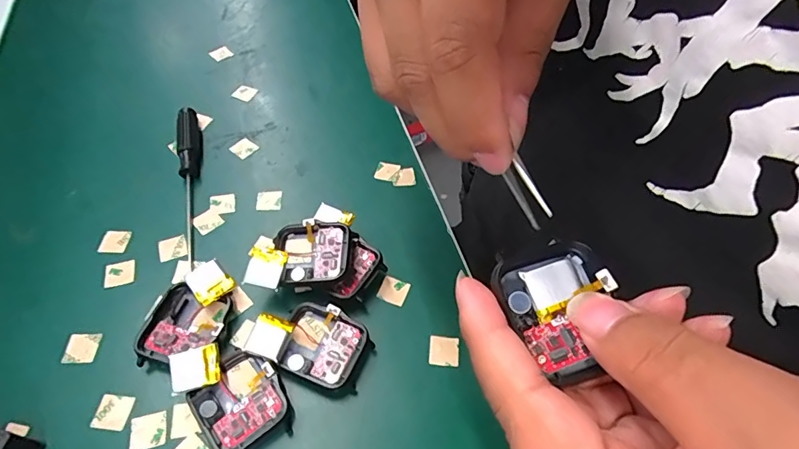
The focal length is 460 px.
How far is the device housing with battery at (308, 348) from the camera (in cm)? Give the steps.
Edge pixels: (259, 316), (362, 366)
Actual size parallel to the image plane ≈ 5.9 cm
Size in pixels = √((362 − 259)² + (366 − 316)²) = 114 px
Distance from the camera = focal length × actual size / size in pixels = 460 × 5.9 / 114 = 23.8 cm
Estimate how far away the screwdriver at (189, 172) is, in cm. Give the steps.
Edge pixels: (189, 107), (189, 267)
Actual size parallel to the image plane ≈ 10.3 cm
Size in pixels = 267 − 107 = 160 px
Distance from the camera = focal length × actual size / size in pixels = 460 × 10.3 / 160 = 29.6 cm
